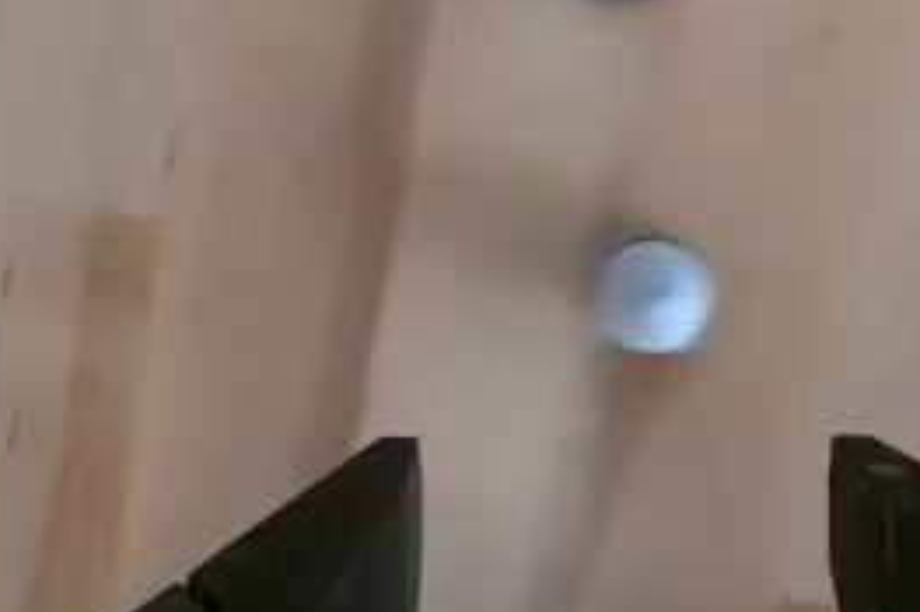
width of the white cap near <655, 281> in scene (centimeters): 2
